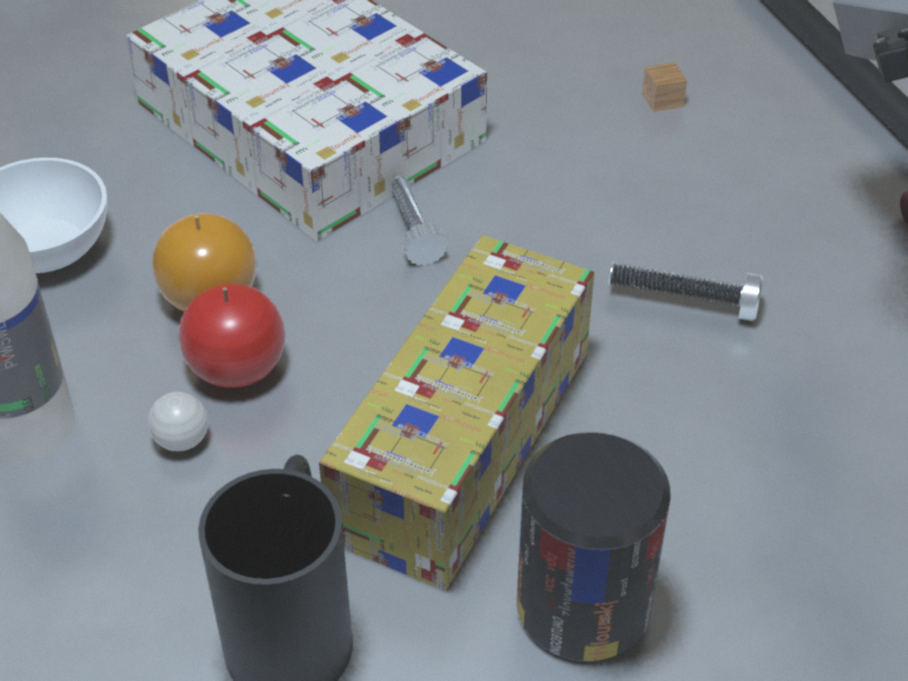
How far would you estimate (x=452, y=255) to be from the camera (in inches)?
39.73

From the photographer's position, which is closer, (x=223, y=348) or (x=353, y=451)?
(x=353, y=451)

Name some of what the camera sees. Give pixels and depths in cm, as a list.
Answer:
- cube (664, 87): 110.5 cm
- mug (276, 544): 78.1 cm

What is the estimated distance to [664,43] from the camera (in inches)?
46.54

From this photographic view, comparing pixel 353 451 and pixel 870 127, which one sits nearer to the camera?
pixel 353 451

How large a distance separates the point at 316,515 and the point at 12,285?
0.21 meters

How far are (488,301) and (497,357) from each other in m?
0.05

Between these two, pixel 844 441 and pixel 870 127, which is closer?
pixel 844 441

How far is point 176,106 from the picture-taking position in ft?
3.54

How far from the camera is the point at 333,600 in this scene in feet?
2.40

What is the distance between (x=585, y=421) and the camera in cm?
90.5

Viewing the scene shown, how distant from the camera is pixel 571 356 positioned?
909 millimetres

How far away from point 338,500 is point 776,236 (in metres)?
0.39

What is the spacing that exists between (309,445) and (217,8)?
0.39 m

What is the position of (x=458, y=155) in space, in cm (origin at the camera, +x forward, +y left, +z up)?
(108.1, -0.4, 13.6)

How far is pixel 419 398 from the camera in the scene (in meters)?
0.82

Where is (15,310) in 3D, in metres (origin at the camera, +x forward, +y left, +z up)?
(0.806, 0.240, 0.016)

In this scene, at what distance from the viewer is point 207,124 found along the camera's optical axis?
105.4 cm
